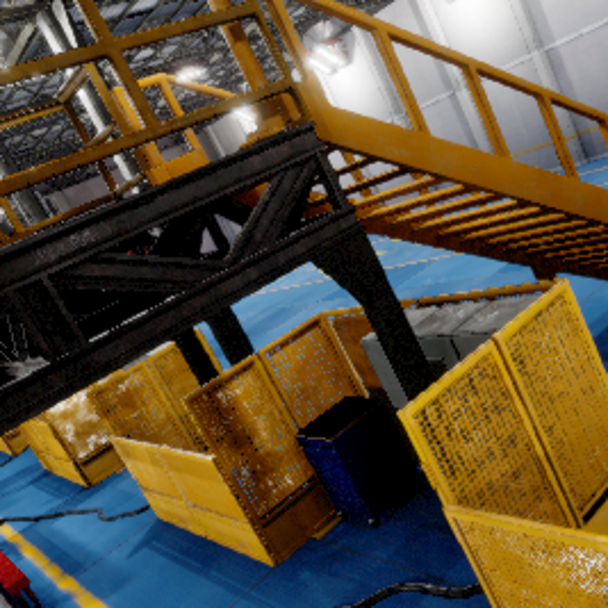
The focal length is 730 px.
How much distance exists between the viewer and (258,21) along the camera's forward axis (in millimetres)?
4801

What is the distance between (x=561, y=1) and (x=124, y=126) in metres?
19.4

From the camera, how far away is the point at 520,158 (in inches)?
1030

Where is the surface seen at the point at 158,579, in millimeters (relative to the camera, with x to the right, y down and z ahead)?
(-1732, 3550, 10031)

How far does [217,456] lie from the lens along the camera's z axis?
844 cm

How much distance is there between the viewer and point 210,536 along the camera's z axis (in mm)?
10324

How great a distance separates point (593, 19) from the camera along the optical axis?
21200 mm

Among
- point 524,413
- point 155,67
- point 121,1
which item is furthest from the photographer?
point 155,67

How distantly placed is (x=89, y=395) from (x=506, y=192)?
7890 millimetres

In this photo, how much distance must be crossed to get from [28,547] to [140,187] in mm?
6587

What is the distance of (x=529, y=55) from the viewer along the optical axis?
23.7 metres

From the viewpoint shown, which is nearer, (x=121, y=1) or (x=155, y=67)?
(x=121, y=1)

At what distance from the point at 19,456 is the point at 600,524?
19.5 metres

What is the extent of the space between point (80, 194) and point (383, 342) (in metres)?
41.5

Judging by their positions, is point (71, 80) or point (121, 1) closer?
point (71, 80)

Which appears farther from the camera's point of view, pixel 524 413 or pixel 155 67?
pixel 155 67

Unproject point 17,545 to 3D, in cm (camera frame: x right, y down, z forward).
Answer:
(-489, 433, 1453)

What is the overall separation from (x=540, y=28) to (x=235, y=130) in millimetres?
21974

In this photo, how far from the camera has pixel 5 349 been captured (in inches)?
210

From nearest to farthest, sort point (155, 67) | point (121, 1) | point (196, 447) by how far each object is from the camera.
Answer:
point (196, 447), point (121, 1), point (155, 67)

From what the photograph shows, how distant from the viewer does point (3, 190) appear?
4041 millimetres

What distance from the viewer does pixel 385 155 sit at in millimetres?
5452

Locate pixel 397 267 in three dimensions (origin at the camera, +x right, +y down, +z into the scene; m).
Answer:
(3.02, -1.11, 22.14)
